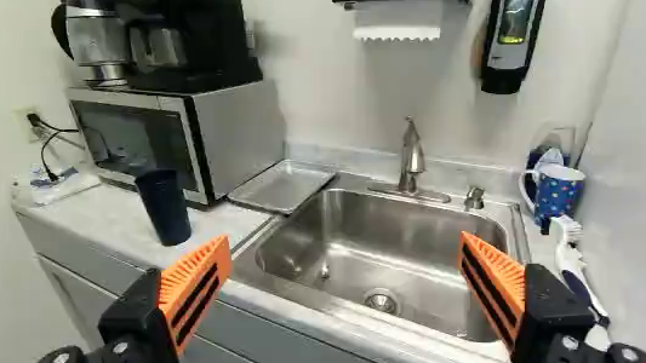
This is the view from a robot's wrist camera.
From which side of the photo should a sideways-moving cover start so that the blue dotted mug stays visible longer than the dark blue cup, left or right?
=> left
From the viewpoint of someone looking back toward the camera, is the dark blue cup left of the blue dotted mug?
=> no
